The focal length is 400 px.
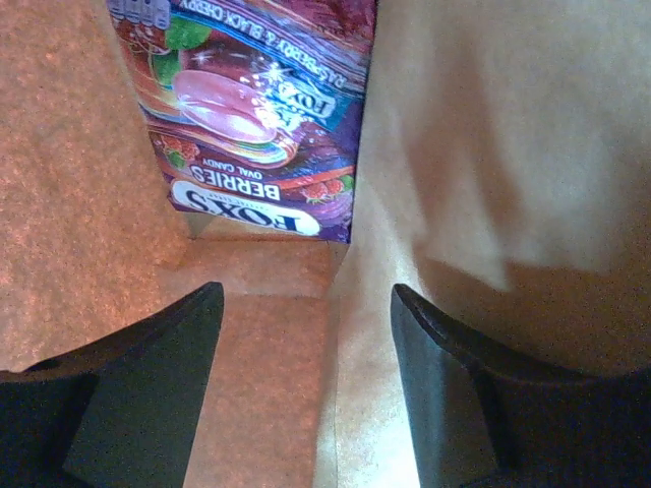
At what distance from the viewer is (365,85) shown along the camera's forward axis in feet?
0.540

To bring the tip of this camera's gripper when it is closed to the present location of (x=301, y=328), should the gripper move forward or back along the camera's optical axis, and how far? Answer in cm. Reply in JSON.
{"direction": "forward", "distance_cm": 8.8}

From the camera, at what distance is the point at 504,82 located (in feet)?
0.294

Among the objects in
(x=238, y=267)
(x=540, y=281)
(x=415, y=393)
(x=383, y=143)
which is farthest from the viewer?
(x=238, y=267)

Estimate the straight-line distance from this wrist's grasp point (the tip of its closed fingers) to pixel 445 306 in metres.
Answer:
0.050

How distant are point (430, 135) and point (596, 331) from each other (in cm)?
7.3

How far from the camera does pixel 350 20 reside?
0.146 m

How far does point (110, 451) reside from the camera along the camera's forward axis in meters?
0.071

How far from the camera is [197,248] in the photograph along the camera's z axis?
0.261 m

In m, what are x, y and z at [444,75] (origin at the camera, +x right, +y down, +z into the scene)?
(0.034, -0.047, 0.112)

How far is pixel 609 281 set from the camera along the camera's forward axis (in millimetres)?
72

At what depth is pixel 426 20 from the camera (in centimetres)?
11.5

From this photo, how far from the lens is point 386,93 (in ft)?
0.495

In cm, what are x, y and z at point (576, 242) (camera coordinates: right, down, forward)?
(5.1, 0.0, 7.8)

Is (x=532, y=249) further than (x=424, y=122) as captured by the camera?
No

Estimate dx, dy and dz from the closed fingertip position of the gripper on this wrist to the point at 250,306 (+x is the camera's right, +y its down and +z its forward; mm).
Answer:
(-38, 20, 94)

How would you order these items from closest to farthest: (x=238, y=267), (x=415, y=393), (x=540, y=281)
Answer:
(x=540, y=281)
(x=415, y=393)
(x=238, y=267)

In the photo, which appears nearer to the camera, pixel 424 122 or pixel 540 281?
pixel 540 281

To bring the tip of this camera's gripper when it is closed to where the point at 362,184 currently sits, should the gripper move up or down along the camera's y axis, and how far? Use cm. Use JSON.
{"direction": "up", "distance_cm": 4.7}

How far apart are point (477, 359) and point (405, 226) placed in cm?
8.2

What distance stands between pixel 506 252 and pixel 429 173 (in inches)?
1.60

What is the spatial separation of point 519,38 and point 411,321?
0.076m

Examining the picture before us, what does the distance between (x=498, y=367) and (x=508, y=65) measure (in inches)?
2.55

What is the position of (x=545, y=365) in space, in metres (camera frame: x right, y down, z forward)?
(0.042, 0.024, 0.075)

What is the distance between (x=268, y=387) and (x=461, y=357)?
0.485 ft

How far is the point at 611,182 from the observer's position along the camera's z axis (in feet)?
0.226

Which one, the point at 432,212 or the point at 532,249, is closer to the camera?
the point at 532,249
